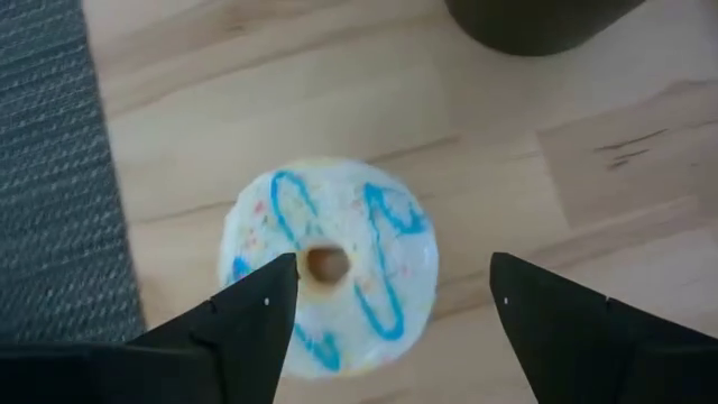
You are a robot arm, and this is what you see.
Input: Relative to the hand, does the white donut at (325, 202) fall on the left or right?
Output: Left.
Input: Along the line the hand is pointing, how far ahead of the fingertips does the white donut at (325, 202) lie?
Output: 34 mm.
